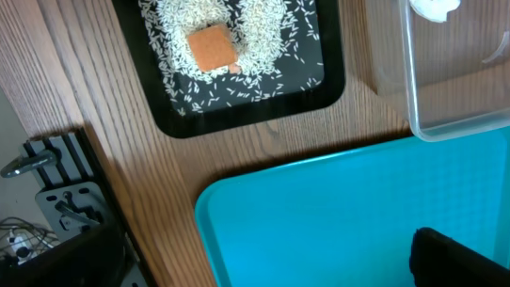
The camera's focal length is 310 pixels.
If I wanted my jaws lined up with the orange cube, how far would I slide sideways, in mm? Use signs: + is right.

-51

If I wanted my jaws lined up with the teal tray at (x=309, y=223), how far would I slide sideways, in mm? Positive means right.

54

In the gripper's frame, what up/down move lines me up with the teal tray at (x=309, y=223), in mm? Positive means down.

210

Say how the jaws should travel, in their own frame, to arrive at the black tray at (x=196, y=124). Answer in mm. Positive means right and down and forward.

-75, 65, 224

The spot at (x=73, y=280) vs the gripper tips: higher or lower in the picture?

lower

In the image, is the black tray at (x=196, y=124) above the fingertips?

yes

